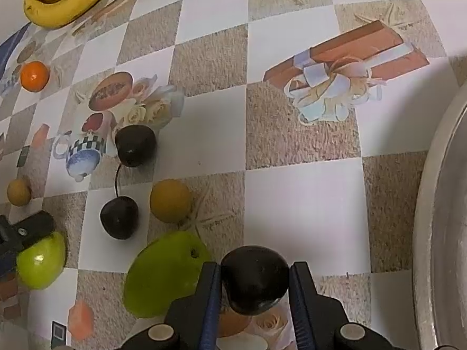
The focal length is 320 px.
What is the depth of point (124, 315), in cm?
18.5
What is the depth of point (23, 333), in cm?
21.3
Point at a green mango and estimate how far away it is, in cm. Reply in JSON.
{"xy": [163, 274], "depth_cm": 15.1}
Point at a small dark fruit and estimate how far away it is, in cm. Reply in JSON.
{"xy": [254, 274], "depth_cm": 11.9}
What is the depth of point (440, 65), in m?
0.163
